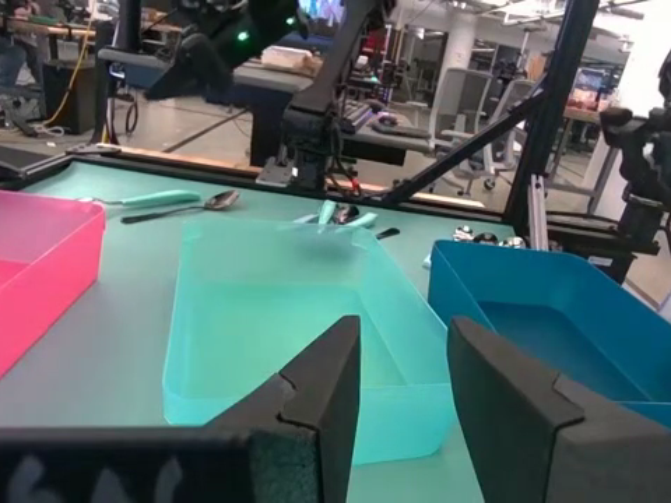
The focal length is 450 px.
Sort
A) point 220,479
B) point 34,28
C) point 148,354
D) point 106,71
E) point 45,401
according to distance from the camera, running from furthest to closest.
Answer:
point 34,28 > point 106,71 > point 148,354 > point 45,401 > point 220,479

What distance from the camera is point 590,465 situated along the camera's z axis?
0.049 meters

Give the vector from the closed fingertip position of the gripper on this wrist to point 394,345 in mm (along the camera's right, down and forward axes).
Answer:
(36, 63, 287)

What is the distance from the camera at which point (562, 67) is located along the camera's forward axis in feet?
2.237

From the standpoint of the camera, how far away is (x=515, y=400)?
0.220 ft

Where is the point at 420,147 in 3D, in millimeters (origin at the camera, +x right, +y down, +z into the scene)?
(215, -263, 1137)

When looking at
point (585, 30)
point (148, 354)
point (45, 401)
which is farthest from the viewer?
point (585, 30)

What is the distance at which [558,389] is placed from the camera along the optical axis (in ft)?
0.217

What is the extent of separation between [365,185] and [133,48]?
2.237 feet

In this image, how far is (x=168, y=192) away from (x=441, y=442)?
1.640 feet

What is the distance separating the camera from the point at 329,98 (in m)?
0.700

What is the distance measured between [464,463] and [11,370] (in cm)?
31.5

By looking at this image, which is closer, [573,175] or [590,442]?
[590,442]

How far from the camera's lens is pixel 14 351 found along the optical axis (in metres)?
0.321

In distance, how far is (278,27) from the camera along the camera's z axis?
539mm

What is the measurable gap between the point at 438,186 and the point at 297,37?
426mm

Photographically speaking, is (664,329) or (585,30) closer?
(664,329)

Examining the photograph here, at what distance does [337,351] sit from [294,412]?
0.023 m

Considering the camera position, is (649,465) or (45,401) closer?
(649,465)

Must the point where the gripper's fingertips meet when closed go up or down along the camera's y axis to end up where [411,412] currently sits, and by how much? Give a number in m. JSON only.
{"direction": "down", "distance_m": 0.079}

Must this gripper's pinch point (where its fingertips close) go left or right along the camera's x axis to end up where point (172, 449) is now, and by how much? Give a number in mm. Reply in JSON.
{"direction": "left", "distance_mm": 30}

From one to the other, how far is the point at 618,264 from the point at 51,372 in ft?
2.806

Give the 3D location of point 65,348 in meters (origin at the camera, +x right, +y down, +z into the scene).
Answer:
(-0.202, 0.073, 0.349)

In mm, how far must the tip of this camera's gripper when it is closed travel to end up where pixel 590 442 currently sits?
60

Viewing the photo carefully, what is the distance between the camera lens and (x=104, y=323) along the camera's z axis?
0.383 meters

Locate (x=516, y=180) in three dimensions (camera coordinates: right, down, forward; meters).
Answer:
(0.306, -0.119, 0.746)

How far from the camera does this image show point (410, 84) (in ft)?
11.681
